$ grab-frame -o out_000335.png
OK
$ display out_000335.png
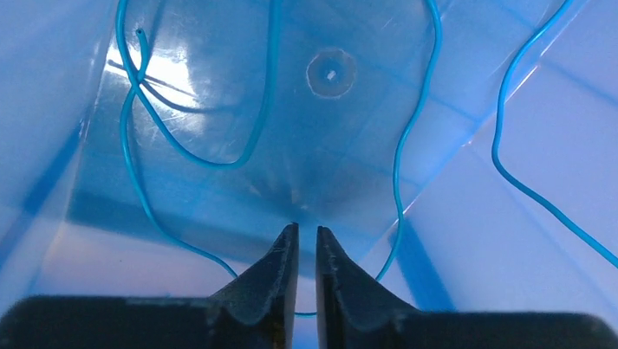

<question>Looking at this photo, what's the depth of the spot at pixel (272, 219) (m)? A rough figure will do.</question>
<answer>0.16</answer>
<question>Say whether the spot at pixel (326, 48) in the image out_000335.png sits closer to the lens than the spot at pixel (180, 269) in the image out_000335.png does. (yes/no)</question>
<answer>yes</answer>
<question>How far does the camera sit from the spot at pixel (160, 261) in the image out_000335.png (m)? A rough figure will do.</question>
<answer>0.16</answer>
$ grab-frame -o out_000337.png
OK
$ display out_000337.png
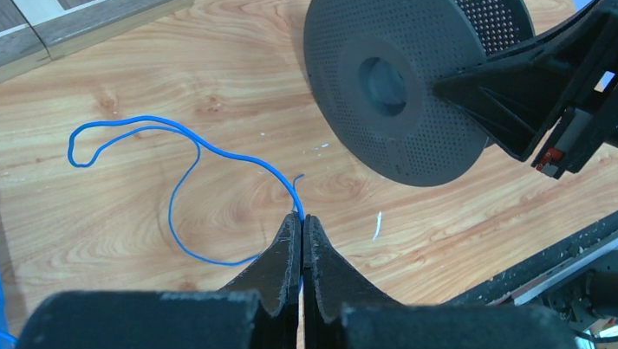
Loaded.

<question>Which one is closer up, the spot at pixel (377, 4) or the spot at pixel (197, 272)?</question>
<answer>spot at pixel (377, 4)</answer>
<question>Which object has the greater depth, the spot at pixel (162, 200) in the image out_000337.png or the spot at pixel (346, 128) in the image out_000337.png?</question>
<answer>spot at pixel (346, 128) in the image out_000337.png</answer>
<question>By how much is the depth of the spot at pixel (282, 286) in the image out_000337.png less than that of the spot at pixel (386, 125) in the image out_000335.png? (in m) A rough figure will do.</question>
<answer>0.07</answer>
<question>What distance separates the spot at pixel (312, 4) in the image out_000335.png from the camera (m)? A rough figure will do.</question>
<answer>0.11</answer>
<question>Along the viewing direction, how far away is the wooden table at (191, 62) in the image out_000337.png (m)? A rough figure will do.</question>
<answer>0.36</answer>
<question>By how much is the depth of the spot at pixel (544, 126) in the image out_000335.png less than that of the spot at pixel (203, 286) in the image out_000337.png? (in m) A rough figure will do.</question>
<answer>0.20</answer>
